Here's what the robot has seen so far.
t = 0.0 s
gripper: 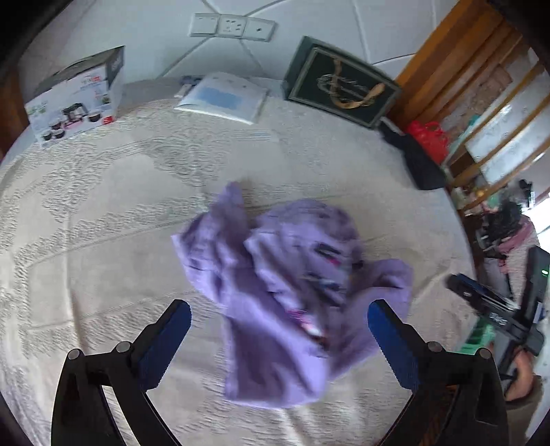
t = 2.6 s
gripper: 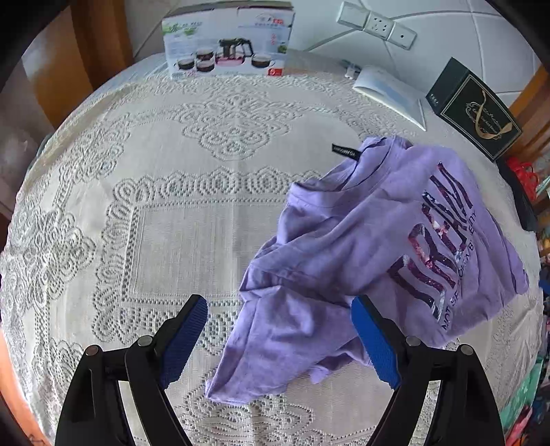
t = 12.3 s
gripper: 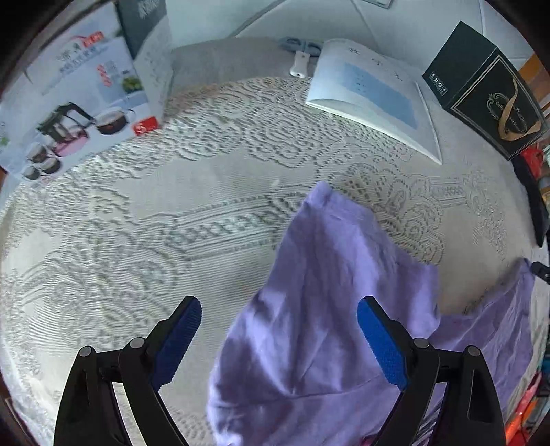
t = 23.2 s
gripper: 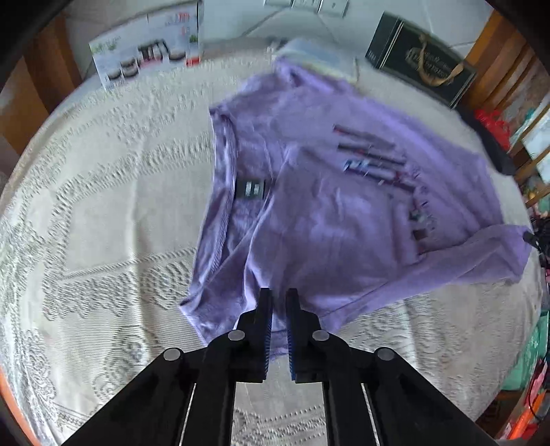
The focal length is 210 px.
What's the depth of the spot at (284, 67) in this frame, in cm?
About 28.1 cm
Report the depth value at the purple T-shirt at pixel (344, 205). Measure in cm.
About 18.1 cm
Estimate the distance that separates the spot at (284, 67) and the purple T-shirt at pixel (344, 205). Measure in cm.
About 29.1 cm
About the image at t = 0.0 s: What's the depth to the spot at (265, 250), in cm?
About 22.0 cm
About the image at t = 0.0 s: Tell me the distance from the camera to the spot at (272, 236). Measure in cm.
About 22.5 cm
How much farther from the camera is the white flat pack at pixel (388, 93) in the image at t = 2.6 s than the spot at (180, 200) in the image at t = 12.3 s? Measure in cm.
17.8 cm
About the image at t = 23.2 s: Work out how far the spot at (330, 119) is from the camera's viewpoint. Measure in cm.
About 24.0 cm
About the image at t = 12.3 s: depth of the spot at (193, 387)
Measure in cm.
About 11.9 cm
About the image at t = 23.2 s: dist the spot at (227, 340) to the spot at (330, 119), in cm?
About 27.2 cm
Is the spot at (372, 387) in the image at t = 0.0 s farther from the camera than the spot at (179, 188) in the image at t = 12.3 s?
Yes
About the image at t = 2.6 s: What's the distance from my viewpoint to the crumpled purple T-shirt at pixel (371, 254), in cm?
About 18.8 cm
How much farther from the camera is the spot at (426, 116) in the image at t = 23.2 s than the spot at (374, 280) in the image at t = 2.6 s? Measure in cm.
14.8 cm
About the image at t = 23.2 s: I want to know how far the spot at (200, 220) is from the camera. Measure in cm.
About 17.7 cm
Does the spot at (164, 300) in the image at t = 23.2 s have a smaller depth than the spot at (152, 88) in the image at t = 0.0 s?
Yes
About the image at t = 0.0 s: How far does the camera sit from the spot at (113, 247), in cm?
About 20.7 cm
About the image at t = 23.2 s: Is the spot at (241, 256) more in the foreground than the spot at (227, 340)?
No
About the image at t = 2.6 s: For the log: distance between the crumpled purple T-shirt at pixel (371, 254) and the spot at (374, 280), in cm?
About 2.6 cm
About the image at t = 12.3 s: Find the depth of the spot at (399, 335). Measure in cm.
About 7.2 cm
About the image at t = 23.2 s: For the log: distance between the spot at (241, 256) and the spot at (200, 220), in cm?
About 5.3 cm
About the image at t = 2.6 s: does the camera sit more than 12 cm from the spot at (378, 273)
Yes
